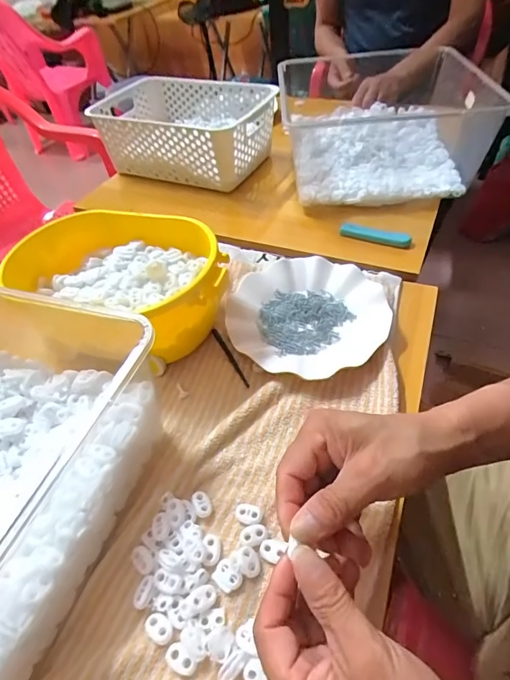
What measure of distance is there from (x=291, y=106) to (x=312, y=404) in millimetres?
781

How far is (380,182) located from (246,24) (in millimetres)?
1619

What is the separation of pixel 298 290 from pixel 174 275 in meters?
0.157

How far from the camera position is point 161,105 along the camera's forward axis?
82.7 centimetres

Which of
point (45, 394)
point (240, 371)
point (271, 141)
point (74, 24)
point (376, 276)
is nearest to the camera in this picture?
point (45, 394)

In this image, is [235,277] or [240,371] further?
[235,277]

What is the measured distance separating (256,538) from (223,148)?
22.35 inches

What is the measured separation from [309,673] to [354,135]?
0.754 m

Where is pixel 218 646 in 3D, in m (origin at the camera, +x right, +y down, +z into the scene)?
(-0.025, 0.208, 0.273)

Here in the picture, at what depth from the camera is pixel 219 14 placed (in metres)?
1.778

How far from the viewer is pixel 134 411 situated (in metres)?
0.326

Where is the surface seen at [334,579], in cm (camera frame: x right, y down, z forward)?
(4.5, 13.6, 22.8)

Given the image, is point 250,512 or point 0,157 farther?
point 0,157

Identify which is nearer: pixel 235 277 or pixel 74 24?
pixel 235 277

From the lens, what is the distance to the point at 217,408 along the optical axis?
414 mm

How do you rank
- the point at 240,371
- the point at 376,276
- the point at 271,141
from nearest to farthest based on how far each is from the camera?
1. the point at 240,371
2. the point at 376,276
3. the point at 271,141

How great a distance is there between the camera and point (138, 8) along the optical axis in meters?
1.876

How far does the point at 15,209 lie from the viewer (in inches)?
41.61

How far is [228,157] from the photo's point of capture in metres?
0.661

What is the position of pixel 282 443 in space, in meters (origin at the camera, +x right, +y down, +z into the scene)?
(0.026, 0.098, 0.381)

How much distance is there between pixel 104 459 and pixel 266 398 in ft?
0.537

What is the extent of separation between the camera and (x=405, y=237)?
570 millimetres

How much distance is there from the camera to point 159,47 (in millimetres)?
2027
